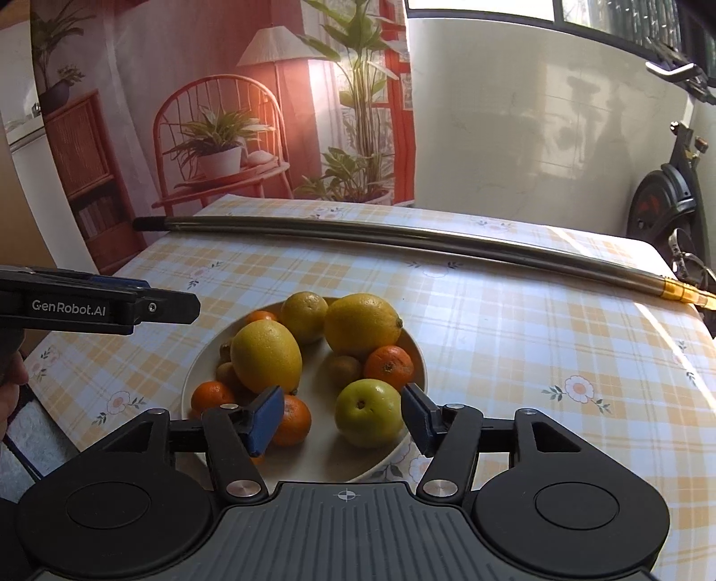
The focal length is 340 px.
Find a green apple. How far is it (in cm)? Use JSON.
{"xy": [369, 420], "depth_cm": 20.3}
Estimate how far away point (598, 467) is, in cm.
5.2
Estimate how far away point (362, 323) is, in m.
0.260
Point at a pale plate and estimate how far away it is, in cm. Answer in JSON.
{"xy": [324, 458], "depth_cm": 22.2}
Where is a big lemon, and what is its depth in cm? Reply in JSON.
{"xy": [264, 350], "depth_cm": 24.0}
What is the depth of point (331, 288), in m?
0.388
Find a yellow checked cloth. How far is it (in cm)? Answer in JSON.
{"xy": [620, 366], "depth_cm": 24.0}
